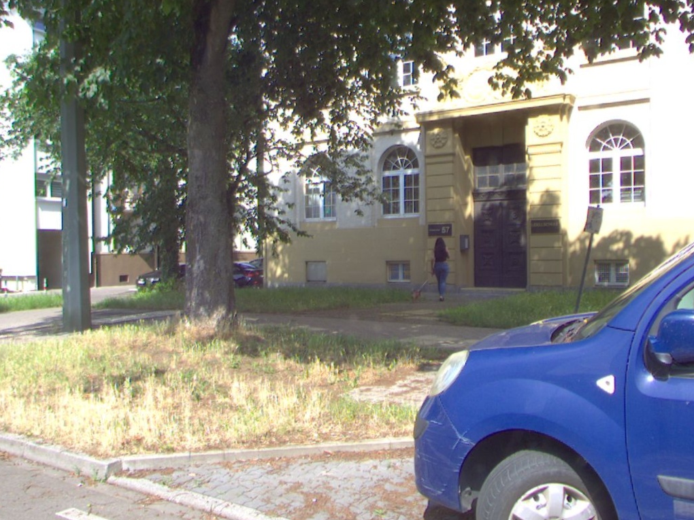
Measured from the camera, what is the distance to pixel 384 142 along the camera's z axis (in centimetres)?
2245

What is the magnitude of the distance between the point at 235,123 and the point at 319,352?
7814 millimetres

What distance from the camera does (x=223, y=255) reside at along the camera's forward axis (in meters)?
9.91

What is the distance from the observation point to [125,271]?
37905 millimetres

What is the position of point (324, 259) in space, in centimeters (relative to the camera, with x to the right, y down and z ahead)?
(-84, -2, 2363)

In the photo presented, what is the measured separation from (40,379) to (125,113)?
9.59 metres

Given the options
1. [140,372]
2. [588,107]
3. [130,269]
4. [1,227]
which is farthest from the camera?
[130,269]

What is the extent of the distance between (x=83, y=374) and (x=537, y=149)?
15.4 meters

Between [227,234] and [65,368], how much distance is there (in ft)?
10.2

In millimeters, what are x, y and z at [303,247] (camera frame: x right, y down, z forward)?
(-1586, -462, 24151)

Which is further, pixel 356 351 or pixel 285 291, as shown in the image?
pixel 285 291

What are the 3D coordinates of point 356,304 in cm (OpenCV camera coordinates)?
(22, 104, 1611)

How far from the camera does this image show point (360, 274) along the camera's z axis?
22.8 m

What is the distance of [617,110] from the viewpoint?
18.5 meters

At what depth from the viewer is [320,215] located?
79.8ft

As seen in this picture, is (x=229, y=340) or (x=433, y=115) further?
(x=433, y=115)

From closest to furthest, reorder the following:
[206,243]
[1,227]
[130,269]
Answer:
[206,243]
[1,227]
[130,269]

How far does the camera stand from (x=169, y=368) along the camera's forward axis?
24.8ft

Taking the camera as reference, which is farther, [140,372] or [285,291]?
[285,291]

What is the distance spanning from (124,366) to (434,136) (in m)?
14.9

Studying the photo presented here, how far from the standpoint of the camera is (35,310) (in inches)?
698

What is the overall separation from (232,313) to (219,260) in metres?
0.81

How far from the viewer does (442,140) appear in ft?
67.9
